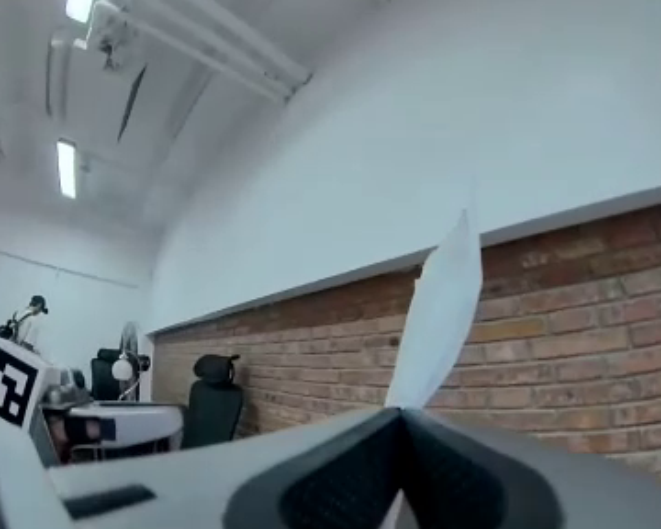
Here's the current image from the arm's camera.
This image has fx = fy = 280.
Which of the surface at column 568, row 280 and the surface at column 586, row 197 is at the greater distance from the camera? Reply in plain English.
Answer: I think the surface at column 568, row 280.
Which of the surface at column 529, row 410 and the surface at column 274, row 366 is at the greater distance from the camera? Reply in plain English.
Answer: I think the surface at column 274, row 366.
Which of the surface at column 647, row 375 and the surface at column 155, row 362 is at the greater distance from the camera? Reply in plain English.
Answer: I think the surface at column 155, row 362.
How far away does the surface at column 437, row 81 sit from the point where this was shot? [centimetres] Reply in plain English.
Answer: About 81 centimeters from the camera.
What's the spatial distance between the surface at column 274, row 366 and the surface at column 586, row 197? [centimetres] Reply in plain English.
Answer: ~140 centimeters
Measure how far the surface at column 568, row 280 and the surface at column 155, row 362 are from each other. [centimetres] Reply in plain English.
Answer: Roughly 456 centimeters.
